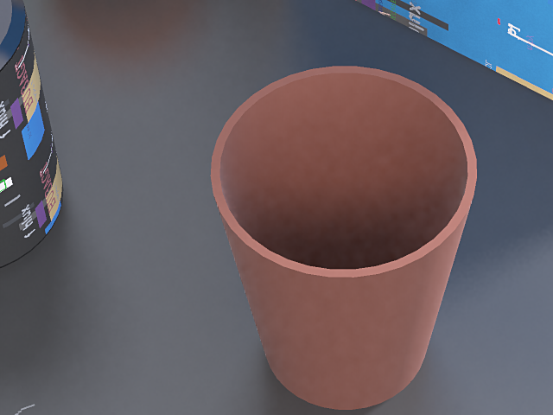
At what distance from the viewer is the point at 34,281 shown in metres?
0.699

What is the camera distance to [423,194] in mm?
640

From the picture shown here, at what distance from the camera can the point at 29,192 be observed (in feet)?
2.229

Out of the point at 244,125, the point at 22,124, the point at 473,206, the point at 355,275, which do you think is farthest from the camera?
the point at 473,206

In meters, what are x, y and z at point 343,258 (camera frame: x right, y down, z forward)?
(0.025, 0.019, 0.686)

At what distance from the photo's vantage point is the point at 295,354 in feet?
2.065

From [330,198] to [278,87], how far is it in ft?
0.206

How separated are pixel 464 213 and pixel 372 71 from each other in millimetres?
66

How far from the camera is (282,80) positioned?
0.617 metres

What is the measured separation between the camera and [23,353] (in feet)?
2.231

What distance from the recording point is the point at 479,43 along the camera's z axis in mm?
746

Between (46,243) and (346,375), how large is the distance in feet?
0.473

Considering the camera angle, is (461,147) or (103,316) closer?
(461,147)

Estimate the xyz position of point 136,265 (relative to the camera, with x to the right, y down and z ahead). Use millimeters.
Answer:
(-54, 23, 702)

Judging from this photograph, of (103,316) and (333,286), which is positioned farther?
(103,316)

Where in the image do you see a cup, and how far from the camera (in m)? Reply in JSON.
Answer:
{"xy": [344, 207], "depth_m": 0.666}

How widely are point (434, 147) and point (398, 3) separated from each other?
154 mm

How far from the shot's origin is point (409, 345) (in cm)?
63.0
